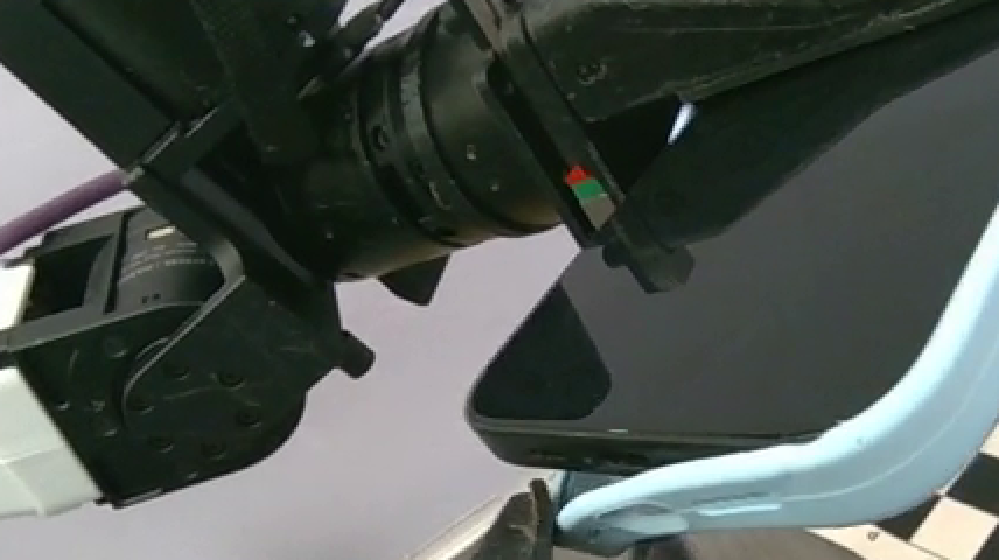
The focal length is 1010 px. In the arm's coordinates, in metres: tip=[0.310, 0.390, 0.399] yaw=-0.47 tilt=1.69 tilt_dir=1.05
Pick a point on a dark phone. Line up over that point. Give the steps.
Dark phone: pixel (832, 185)
Where the gripper would land: (593, 530)
Offset right in the image ≈ 0.046 m
Offset up in the image ≈ 0.017 m
Image right, in the arm's axes = (cos(yaw), sin(yaw)) = (cos(-0.47), sin(-0.47)) = (0.892, -0.453)
Image up, in the arm's axes = (-sin(yaw), cos(yaw)) = (0.453, 0.892)
Move = offset right × image right + offset up × image up = 0.046 × (0.892, -0.453) + 0.017 × (0.453, 0.892) = (0.049, -0.006) m
Goal = tip + move = (0.310, 0.390) + (0.049, -0.006) = (0.359, 0.384) m
Distance to move = √(0.049² + (-0.006)²) = 0.049 m
Lined up already (within 0.02 m)? 0.049 ≥ 0.02, so no
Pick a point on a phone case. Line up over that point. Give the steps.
Phone case: pixel (839, 481)
Where the gripper would land: (593, 530)
Offset right in the image ≈ 0.040 m
Offset up in the image ≈ -0.033 m (measured in the arm's xy plane; from this camera angle, the point appears above the landing spot)
Image right, in the arm's axes = (cos(yaw), sin(yaw)) = (cos(-0.47), sin(-0.47)) = (0.892, -0.453)
Image up, in the arm's axes = (-sin(yaw), cos(yaw)) = (0.453, 0.892)
Move = offset right × image right + offset up × image up = 0.040 × (0.892, -0.453) + (-0.033) × (0.453, 0.892) = (0.021, -0.048) m
Goal = tip + move = (0.310, 0.390) + (0.021, -0.048) = (0.331, 0.342) m
Distance to move = √(0.021² + (-0.048)²) = 0.052 m
Lined up already (within 0.02 m)? 0.052 ≥ 0.02, so no
